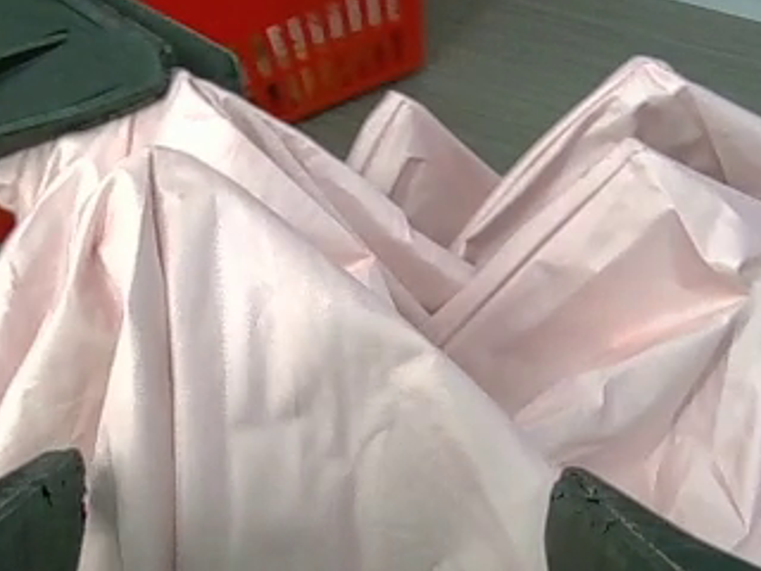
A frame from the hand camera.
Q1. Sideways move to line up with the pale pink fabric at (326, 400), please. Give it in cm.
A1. right 0.3 centimeters

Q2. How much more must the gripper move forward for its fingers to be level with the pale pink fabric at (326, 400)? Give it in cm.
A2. 1.8 centimeters

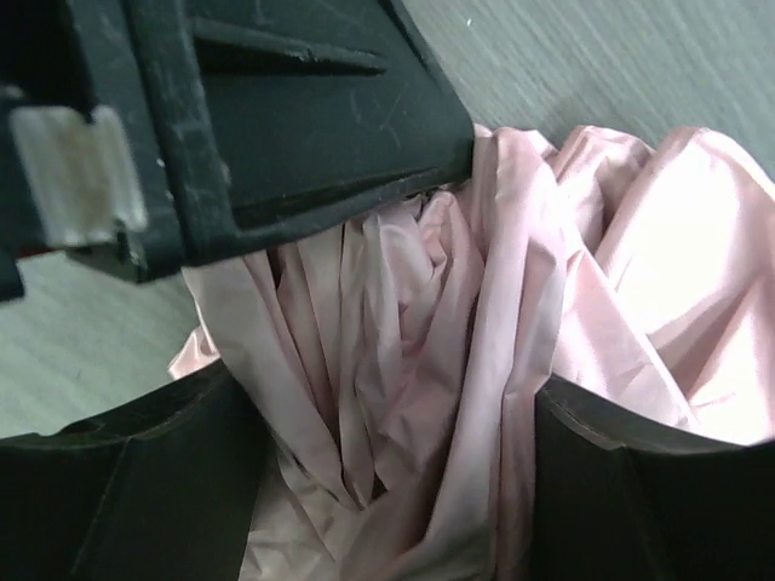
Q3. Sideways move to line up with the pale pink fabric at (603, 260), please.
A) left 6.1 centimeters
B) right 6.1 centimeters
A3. B) right 6.1 centimeters

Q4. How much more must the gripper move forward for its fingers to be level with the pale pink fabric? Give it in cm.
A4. 0.7 centimeters

